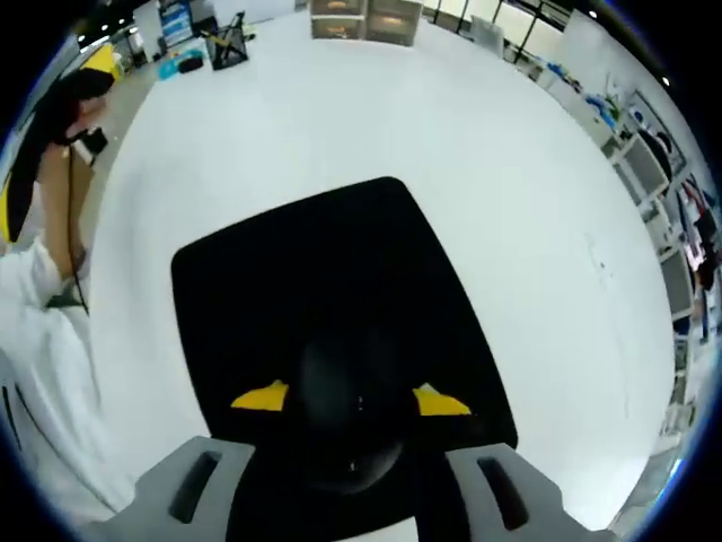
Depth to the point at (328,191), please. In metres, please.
0.179 metres
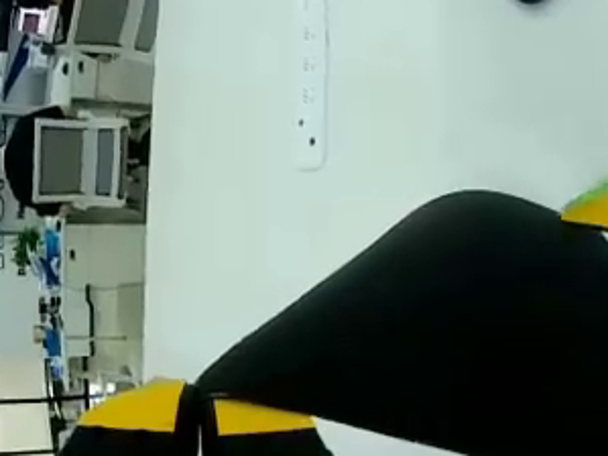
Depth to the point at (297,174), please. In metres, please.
0.540 metres
